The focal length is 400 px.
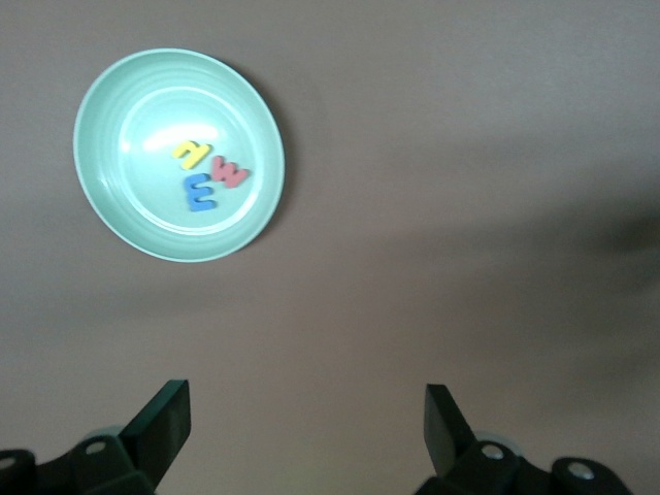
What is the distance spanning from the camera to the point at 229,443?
507mm

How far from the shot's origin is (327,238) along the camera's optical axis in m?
0.431

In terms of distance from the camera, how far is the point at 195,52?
0.352 m

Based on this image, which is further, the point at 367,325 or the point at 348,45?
the point at 367,325

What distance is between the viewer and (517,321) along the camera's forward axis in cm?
46.2

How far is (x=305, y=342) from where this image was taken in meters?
0.466

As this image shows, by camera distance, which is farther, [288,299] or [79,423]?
[79,423]

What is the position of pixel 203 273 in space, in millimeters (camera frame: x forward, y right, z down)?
(441, -143, 24)

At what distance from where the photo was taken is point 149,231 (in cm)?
41.6

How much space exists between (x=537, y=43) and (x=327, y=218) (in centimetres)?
26.4

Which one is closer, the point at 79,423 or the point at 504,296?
the point at 504,296

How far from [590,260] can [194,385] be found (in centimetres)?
48.1

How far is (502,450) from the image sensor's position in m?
0.104

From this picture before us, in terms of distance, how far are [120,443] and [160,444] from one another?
0.065 feet

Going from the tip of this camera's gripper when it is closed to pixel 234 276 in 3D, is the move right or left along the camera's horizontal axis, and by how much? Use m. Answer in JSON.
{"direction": "left", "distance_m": 0.099}

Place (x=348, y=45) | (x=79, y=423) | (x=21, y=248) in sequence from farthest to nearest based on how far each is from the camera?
(x=79, y=423)
(x=21, y=248)
(x=348, y=45)

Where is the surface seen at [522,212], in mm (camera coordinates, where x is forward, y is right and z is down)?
(426, 202, -42)

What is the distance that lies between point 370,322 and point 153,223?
260mm

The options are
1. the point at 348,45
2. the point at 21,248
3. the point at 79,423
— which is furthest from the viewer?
the point at 79,423

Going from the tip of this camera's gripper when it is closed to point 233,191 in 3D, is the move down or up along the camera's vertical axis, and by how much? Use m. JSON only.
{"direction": "up", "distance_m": 0.124}

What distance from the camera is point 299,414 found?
49.5 cm

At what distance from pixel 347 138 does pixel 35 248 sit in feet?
1.168

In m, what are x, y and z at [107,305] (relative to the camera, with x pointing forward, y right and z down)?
(0.451, -0.256, 0.061)

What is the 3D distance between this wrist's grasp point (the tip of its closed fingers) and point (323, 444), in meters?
0.391

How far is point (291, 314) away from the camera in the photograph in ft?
1.495

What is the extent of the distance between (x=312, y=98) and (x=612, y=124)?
30.3cm

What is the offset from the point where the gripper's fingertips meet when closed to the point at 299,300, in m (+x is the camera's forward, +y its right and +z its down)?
(0.287, -0.028, -0.007)
